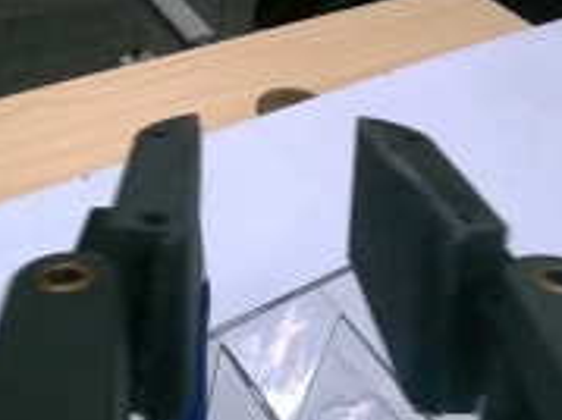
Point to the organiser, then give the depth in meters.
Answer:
(353, 418), 0.256 meters

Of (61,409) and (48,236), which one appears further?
(48,236)

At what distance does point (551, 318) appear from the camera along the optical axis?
70 millimetres

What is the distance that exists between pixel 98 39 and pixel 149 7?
18.3 cm

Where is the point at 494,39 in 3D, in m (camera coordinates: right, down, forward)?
(0.144, -0.117, 0.467)

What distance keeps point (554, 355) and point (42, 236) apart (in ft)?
0.837

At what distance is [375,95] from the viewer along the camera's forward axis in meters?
0.398

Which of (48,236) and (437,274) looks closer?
(437,274)

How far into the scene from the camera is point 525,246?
0.336 meters

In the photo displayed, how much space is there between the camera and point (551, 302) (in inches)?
2.86

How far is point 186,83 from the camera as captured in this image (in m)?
0.409

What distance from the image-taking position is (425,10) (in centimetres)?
52.1

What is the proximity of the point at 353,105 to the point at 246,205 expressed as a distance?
0.105m

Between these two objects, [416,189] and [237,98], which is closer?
[416,189]

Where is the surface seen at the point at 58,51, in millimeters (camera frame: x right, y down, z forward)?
(-483, -343, 1425)

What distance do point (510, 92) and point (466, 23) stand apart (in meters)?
0.115

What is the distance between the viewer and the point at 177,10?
1.542 meters

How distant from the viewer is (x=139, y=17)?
156.5cm
